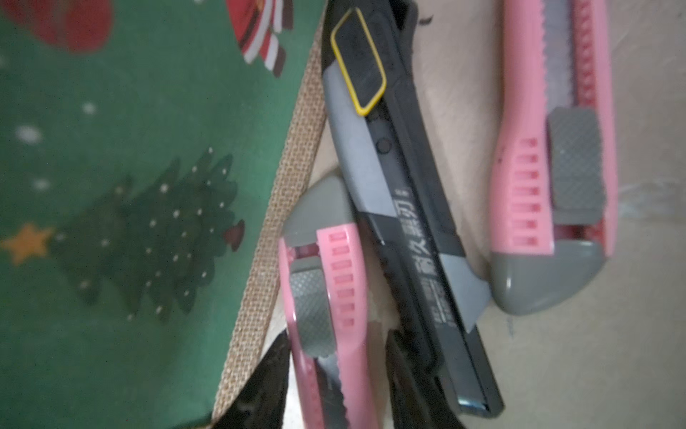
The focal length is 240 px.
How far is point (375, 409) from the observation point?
3.50 inches

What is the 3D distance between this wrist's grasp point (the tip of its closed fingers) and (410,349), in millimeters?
27

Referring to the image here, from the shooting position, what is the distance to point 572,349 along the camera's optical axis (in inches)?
3.32

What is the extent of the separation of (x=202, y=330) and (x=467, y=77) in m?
0.142

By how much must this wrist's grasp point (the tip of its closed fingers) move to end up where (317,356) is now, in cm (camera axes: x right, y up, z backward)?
(-0.8, 0.1, 0.7)

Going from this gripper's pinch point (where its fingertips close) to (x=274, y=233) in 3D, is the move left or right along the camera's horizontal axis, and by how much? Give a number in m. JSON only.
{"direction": "left", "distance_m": 0.029}

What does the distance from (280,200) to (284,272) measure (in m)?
0.030

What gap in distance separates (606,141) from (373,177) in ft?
0.237

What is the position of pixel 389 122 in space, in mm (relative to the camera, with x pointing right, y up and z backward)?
(18, 30, -86)

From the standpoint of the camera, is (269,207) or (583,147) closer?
(583,147)

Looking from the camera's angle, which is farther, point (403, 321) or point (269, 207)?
point (269, 207)

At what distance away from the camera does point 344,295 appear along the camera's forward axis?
8.8 centimetres

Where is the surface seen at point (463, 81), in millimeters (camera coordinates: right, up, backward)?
(51, 49, -97)

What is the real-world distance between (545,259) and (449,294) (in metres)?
0.031

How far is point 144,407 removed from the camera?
0.258 ft

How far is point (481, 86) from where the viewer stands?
0.096m

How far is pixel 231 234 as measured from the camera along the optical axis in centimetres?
9.9

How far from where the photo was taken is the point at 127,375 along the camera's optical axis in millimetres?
69

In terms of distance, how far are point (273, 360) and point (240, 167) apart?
0.066m

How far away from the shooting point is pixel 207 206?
0.275ft

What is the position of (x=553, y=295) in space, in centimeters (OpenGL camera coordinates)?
(6.8, -2.4, -7.6)

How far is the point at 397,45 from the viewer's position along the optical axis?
0.085 metres

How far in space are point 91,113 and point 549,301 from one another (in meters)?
0.125

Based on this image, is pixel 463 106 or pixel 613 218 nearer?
pixel 613 218

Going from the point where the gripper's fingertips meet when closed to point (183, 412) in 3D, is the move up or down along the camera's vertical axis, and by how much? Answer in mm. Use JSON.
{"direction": "down", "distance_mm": 23}
